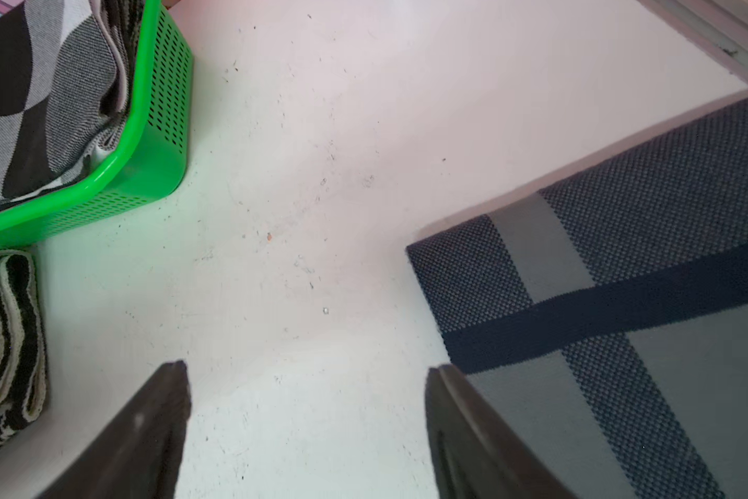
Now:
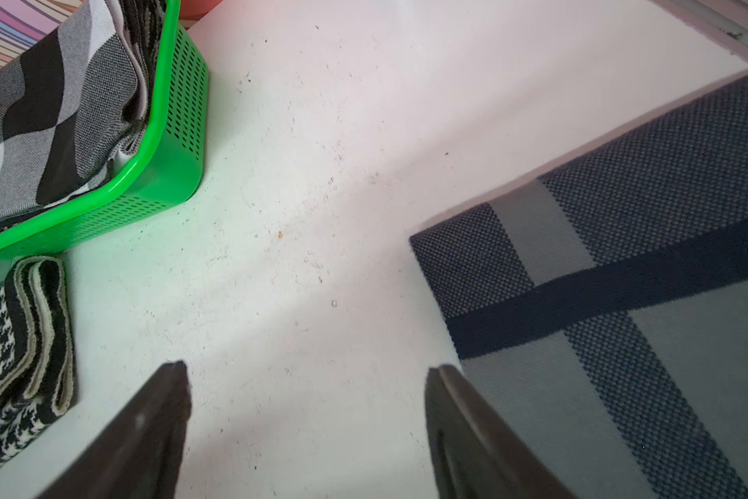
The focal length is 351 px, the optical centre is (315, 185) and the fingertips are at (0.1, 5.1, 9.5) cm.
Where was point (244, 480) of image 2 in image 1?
[230, 490]
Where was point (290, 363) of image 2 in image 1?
[279, 371]
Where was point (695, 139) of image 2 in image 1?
[697, 161]
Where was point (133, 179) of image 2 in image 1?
[113, 176]
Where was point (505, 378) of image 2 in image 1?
[502, 396]
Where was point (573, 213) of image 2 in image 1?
[574, 231]
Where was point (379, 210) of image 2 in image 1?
[373, 215]
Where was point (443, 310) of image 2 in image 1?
[440, 324]
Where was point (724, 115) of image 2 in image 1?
[726, 138]
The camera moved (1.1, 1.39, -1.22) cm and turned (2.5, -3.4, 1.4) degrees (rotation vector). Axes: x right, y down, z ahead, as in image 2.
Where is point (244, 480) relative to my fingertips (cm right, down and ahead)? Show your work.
Match in image 1: (230, 490)
Lens distortion: small
Corrected for the turn = (230, 490) rotated by (-2.5, 3.4, -1.4) degrees = (257, 516)
Shift in y = 516 - 480 = 36 px
Pixels from centre = 516 - 185 = 331 px
Depth = (focal length * move down - pixels from centre * move ahead) / shift = (351 * 1.39 - 331 * (-1.22)) / 36 = (487.89 - (-403.82)) / 36 = 891.71 / 36 = 24.8 cm
Right of the camera ~ -5.0 cm
Down from the camera ~ 19.4 cm
Offset = (right, down, depth) - fingertips = (-5.0, 19.4, 24.8) - (0.1, 5.1, 9.5) = (-5.1, 14.3, 15.3) cm
Between the fingers? no
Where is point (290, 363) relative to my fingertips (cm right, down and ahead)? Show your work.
Match in image 1: (279, 371)
Lens distortion: small
Corrected for the turn = (279, 371) rotated by (-2.5, 3.4, -1.4) degrees = (304, 391)
Shift in y = 391 - 363 = 28 px
Pixels from centre = 391 - 185 = 206 px
Depth = (focal length * move down - pixels from centre * move ahead) / shift = (351 * 1.39 - 206 * (-1.22)) / 28 = (487.89 - (-251.32)) / 28 = 739.21 / 28 = 26.4 cm
Right of the camera ~ -1.9 cm
Down from the camera ~ 12.5 cm
Offset = (right, down, depth) - fingertips = (-1.9, 12.5, 26.4) - (0.1, 5.1, 9.5) = (-2.0, 7.4, 16.9) cm
Between the fingers? no
